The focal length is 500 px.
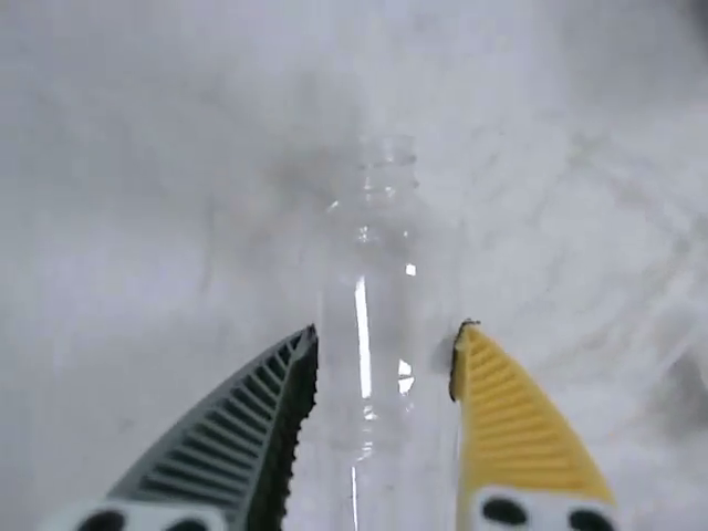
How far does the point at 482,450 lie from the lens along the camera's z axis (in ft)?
0.304

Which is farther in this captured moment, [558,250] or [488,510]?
[558,250]

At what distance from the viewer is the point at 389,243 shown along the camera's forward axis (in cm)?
15.1

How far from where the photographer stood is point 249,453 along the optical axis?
0.090m

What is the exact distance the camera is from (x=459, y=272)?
155 millimetres

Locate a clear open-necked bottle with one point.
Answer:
(371, 278)

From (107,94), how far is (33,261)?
0.055 m

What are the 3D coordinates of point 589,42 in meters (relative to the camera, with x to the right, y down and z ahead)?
(0.063, -0.061, 0.136)

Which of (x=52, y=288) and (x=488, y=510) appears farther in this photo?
(x=52, y=288)

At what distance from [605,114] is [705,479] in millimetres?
140

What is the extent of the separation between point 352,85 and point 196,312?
0.083 m

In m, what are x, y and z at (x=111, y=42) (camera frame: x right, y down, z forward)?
(-0.065, -0.060, 0.133)

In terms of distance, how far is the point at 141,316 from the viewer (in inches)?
6.15

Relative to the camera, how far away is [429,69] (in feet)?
0.449

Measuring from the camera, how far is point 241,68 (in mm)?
135

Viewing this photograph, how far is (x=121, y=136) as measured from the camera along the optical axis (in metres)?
0.140

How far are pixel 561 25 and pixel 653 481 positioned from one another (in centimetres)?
15.9
